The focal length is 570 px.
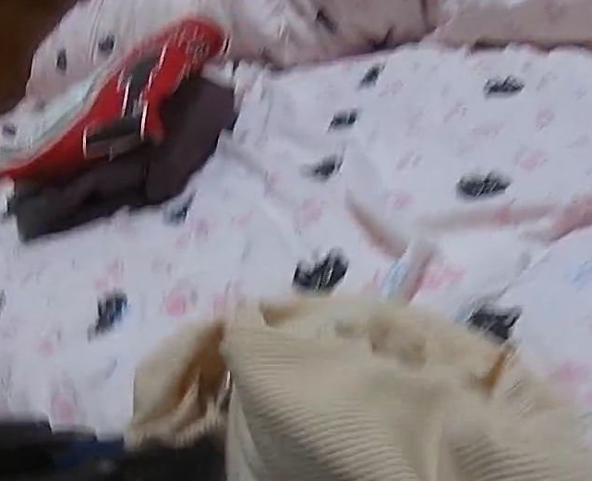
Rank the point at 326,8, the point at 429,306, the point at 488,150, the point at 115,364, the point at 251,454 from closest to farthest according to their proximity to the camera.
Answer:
1. the point at 251,454
2. the point at 429,306
3. the point at 115,364
4. the point at 488,150
5. the point at 326,8

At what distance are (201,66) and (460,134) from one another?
0.266 metres

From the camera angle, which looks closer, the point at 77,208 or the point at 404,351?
the point at 404,351

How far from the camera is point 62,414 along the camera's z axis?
285 mm

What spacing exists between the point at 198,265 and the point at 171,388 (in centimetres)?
16.3

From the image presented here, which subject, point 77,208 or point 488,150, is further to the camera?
point 77,208

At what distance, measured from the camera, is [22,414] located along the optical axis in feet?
1.008

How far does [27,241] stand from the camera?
492 mm

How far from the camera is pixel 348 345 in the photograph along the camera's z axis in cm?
17.1

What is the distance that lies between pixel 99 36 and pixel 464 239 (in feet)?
2.495

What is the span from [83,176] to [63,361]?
189mm

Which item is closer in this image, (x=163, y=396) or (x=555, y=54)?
(x=163, y=396)

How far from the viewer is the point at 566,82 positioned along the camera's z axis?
42.4 centimetres

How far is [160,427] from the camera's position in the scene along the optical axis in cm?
18.0

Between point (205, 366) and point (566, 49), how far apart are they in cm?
44.3

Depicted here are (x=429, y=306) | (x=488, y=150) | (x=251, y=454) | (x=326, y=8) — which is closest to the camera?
(x=251, y=454)

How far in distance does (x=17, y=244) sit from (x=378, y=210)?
1.160ft

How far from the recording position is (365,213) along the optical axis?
0.331 metres

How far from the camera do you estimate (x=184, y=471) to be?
0.178 meters

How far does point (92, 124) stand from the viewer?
1.472 feet

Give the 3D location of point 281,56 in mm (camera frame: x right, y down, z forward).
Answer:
(-29, -235, 705)

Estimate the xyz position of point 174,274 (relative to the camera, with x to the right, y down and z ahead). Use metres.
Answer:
(-0.074, 0.018, 0.342)

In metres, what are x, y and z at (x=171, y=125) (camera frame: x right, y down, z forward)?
(-0.105, -0.097, 0.458)
